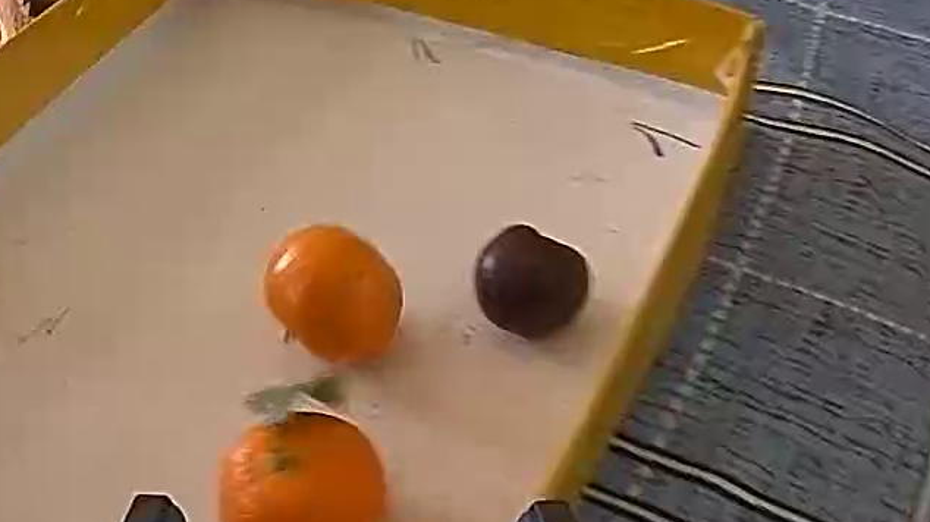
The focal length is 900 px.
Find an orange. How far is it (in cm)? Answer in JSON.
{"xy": [304, 494], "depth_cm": 18.4}
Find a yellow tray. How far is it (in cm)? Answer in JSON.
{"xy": [264, 71], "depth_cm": 32.5}
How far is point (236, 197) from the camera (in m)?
0.284
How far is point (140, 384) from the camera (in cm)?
23.9
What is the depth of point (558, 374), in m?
0.225
